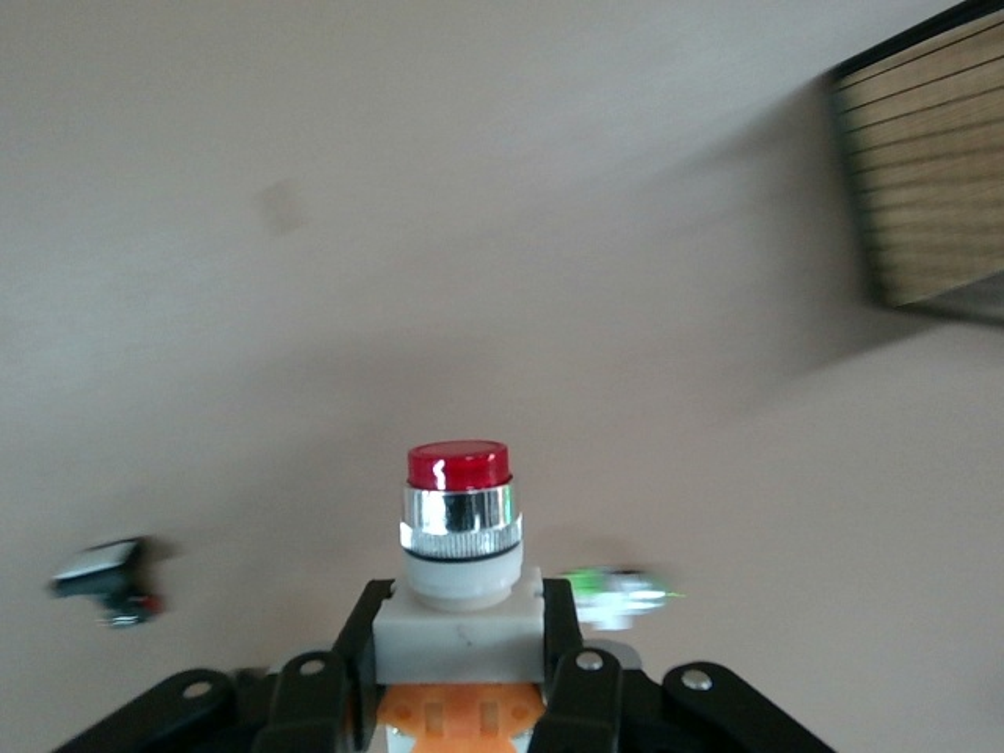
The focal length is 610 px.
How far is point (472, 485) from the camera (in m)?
0.139
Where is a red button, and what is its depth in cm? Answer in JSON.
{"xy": [465, 463], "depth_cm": 13.9}
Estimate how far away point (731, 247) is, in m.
0.397
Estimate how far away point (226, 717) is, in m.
0.106
